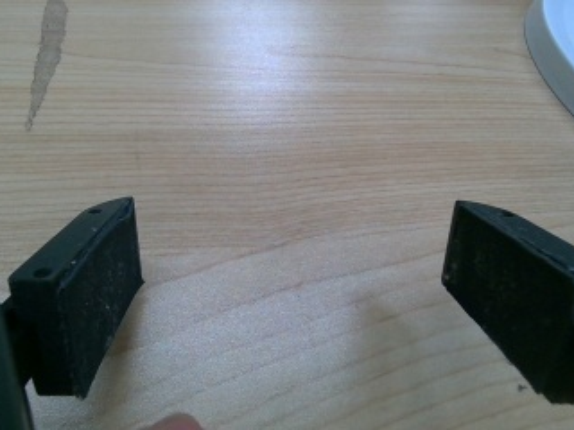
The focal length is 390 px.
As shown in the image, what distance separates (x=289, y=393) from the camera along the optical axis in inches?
3.83

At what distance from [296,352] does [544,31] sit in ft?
0.667

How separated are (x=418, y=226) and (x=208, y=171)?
0.237ft

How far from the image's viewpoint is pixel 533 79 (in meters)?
0.194

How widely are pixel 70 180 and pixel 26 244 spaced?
24 millimetres

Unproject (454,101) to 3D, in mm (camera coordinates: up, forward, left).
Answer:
(49, 174, -72)

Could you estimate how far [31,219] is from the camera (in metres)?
0.107

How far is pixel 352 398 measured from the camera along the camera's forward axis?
100 mm

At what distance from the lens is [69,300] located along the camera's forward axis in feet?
0.195

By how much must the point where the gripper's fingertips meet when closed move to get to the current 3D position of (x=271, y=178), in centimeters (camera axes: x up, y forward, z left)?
(1.4, 2.0, 0.5)

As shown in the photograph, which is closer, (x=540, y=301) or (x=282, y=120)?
(x=540, y=301)

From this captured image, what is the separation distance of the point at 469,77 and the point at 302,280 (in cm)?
13.4

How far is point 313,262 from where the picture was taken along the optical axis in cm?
11.8

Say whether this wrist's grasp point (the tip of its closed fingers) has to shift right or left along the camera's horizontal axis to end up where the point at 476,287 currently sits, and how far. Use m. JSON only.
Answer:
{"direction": "right", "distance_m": 0.042}

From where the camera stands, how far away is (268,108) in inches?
5.88

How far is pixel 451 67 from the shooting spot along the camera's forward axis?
0.187 meters

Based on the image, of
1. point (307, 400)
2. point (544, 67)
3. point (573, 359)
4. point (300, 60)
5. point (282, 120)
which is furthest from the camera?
point (544, 67)

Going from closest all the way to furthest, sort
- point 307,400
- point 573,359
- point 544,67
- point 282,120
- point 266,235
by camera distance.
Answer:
point 573,359 < point 307,400 < point 266,235 < point 282,120 < point 544,67

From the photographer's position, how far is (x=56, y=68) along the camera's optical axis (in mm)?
139

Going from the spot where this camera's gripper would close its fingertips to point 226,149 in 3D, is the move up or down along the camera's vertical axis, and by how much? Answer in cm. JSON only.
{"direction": "up", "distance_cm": 2.5}

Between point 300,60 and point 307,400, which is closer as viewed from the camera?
point 307,400

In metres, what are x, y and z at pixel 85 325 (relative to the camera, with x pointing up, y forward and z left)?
(-0.019, 0.065, 0.035)

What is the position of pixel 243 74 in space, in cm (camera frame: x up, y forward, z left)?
(5.7, 15.7, 1.8)

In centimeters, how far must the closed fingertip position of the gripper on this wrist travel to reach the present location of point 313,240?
1.4

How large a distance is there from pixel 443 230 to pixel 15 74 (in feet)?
0.533

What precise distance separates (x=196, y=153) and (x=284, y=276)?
0.052 m
